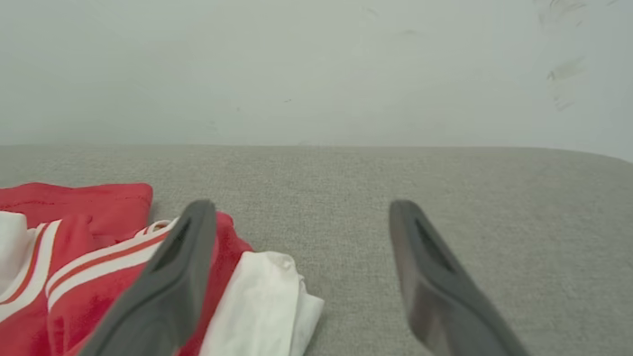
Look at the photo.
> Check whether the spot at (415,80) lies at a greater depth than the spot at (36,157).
Yes.
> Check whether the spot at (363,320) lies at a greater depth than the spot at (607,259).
No.
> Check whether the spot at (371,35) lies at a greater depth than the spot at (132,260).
Yes.
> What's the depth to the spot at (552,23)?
0.564 metres.
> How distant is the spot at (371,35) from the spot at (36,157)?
0.412 metres.
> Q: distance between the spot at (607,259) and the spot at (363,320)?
0.174 metres.
